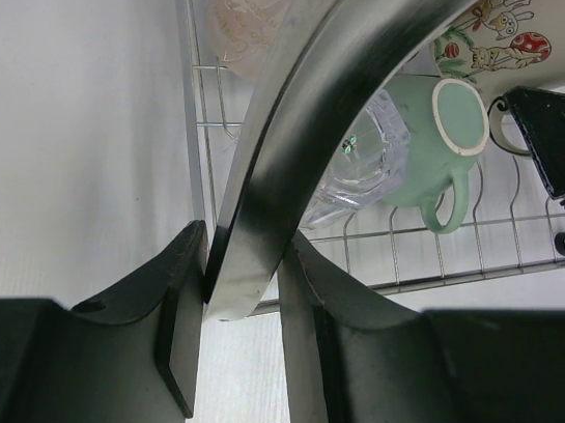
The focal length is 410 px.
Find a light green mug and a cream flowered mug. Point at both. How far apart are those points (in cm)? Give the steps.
Light green mug: pixel (444, 113), depth ≈ 24.3 cm
Cream flowered mug: pixel (506, 44), depth ≈ 28.1 cm
Difference in the image plane ≈ 8.4 cm
Depth difference = 28.1 - 24.3 = 3.8 cm
Straight-line distance = √(difference in the image plane² + depth difference²) = √(8.4² + 3.8²) = 9.2 cm
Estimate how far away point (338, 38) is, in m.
0.068
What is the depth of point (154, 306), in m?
0.073
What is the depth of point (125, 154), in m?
0.294
